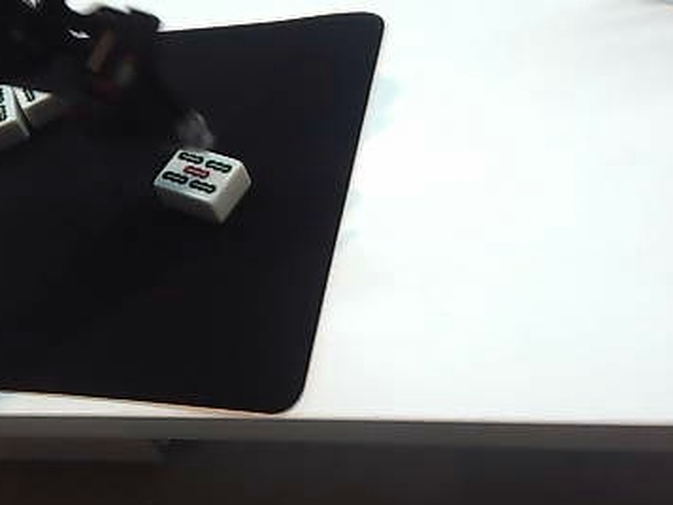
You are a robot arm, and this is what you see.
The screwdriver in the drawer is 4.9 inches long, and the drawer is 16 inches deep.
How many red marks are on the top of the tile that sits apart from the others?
One
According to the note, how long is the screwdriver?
4.9 inches
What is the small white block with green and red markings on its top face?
A mahjong tile
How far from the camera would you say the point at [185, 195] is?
About 47 cm
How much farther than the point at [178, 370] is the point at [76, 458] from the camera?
About 87 cm
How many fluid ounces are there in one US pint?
16 fluid ounces
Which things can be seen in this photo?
Mahjong tiles, a black mat, a white table, a dark gripper
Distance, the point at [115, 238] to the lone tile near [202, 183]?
About 6 cm
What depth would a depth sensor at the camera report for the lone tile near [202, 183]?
About 47 cm
